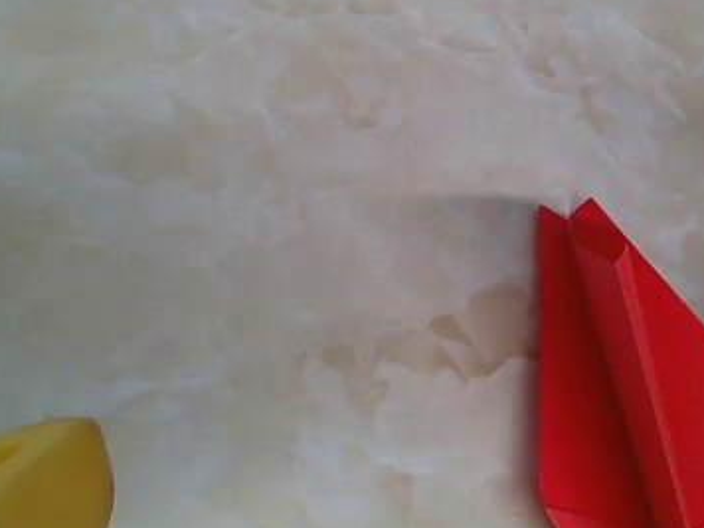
From the fingertips, the distance to the red paper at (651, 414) comes to fifteen centimetres.
